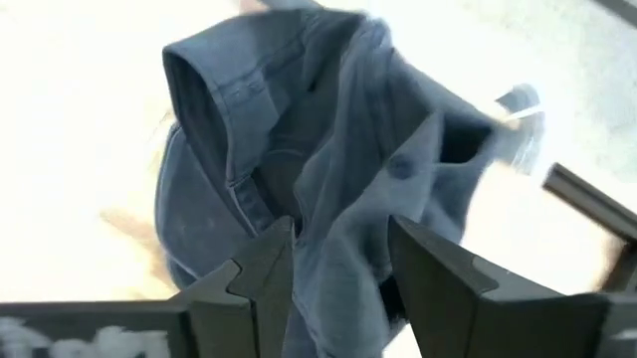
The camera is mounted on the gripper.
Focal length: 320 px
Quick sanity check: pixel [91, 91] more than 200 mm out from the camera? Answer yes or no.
yes
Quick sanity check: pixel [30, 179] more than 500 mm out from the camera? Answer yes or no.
no
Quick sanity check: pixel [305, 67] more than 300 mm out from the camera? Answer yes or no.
no
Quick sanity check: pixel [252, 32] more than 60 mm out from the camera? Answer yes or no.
yes
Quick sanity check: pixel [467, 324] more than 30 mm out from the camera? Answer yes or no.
yes
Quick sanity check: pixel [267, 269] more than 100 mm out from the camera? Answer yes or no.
no
